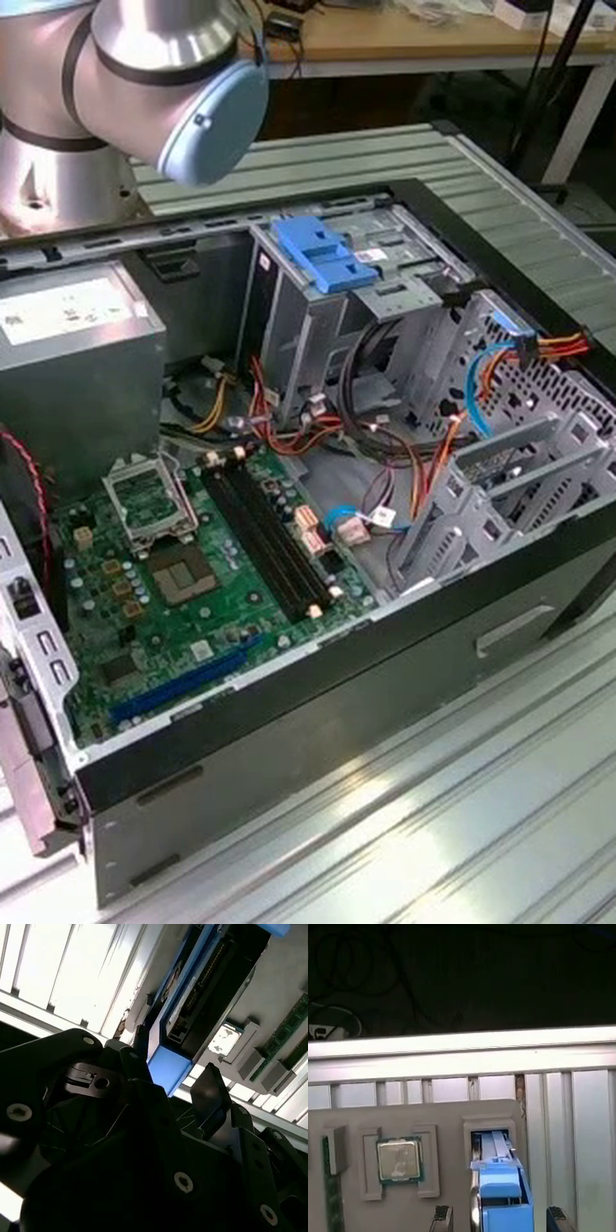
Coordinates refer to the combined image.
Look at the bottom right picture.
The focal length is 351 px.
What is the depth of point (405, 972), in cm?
112.5
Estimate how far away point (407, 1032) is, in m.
1.130
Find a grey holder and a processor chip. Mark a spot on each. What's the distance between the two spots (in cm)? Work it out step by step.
Grey holder: pixel (435, 1118), depth ≈ 29.2 cm
Processor chip: pixel (398, 1159), depth ≈ 28.2 cm
Gap across the image ≈ 4.3 cm
Depth gap = 29.2 - 28.2 = 1.0 cm
Distance = √(gap across the image² + depth gap²) = √(4.3² + 1.0²) = 4.4 cm
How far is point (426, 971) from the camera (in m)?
1.123
